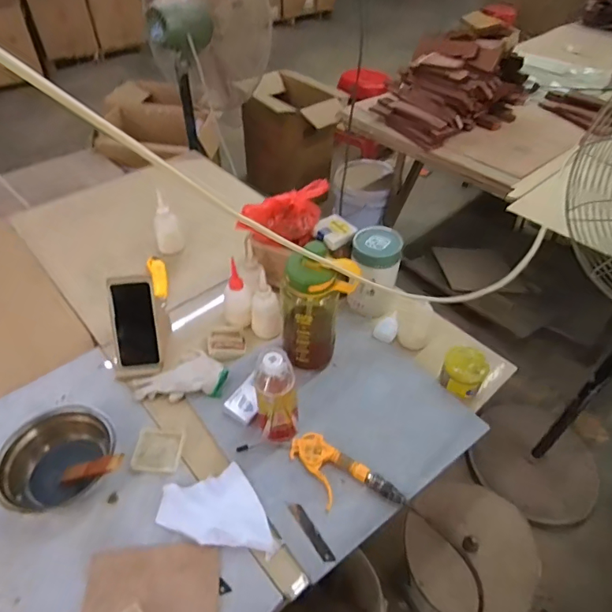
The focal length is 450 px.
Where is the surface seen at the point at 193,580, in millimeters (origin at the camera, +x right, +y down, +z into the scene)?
(-160, 391, 644)

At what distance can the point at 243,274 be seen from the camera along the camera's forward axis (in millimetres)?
974

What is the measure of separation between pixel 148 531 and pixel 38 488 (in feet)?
0.63

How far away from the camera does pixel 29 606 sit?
0.62 metres

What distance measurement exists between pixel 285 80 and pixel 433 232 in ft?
3.91

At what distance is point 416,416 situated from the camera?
807 mm

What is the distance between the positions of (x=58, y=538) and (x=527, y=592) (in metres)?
0.98

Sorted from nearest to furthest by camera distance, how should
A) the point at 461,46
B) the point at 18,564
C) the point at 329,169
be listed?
1. the point at 18,564
2. the point at 461,46
3. the point at 329,169

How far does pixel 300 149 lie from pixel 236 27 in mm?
1010

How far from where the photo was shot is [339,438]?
79.4 cm

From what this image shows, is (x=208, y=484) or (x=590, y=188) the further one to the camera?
(x=590, y=188)

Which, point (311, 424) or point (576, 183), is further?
point (576, 183)

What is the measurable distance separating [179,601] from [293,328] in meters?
0.45

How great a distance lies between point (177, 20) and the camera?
143.6 cm

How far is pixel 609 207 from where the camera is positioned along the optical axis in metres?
0.89

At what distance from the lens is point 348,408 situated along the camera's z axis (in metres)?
0.82

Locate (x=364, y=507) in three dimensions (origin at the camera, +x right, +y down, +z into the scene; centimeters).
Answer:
(9.2, 31.4, 70.6)

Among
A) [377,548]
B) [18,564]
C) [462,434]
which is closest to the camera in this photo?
[18,564]

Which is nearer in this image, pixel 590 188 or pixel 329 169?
pixel 590 188

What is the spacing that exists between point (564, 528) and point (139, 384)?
1.60 metres

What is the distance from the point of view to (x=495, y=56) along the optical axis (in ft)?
5.41

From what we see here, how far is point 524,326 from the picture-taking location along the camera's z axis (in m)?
1.75

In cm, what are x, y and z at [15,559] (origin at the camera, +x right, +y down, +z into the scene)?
(-41.8, 36.5, 65.0)
